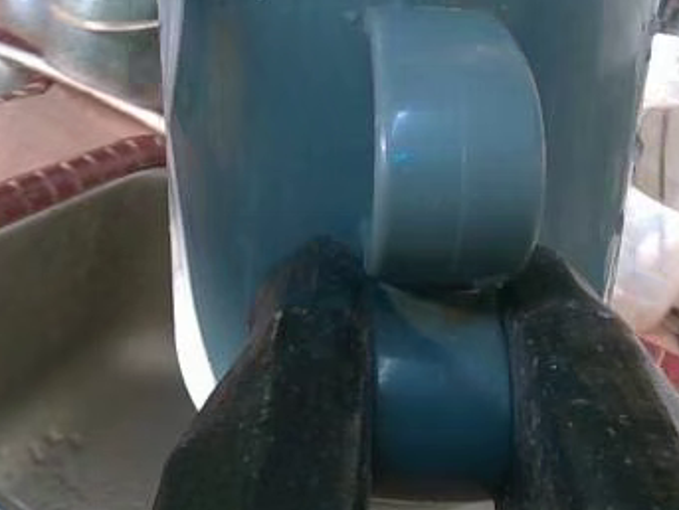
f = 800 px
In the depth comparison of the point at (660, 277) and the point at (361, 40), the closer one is the point at (361, 40).
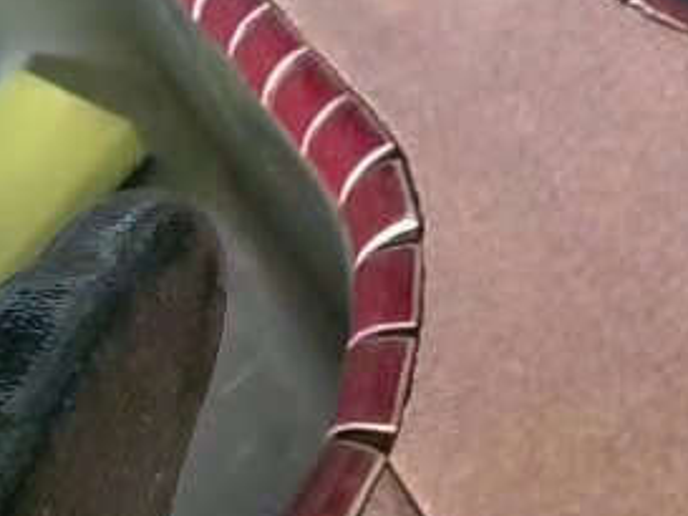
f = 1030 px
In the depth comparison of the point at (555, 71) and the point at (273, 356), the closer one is the point at (555, 71).
